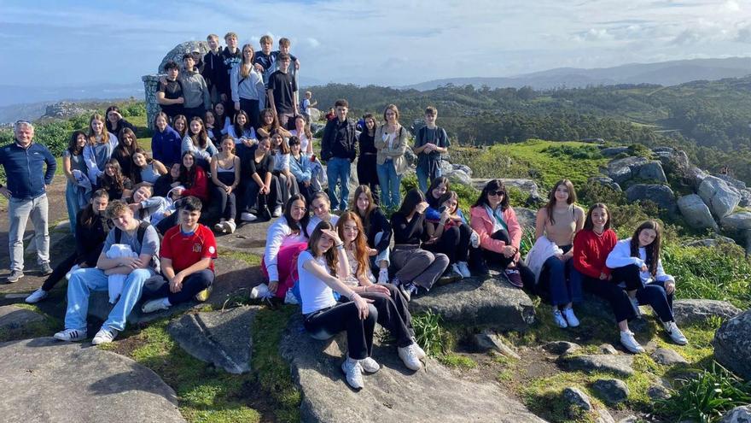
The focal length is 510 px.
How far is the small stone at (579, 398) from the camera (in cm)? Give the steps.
Endpoints: (562, 392), (590, 403)
Actual size ~ 32.9 cm
Apparent size = sqrt((590 - 562)**2 + (403 - 392)**2) = 30 px
Depth = focal length * actual size / apparent size = 510 * 32.9 / 30 = 559.3 cm
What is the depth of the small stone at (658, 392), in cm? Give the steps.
Endpoints: (647, 392), (669, 392)
Actual size ~ 25.7 cm
Apparent size = 669 - 647 = 22 px
Depth = focal length * actual size / apparent size = 510 * 25.7 / 22 = 595.8 cm
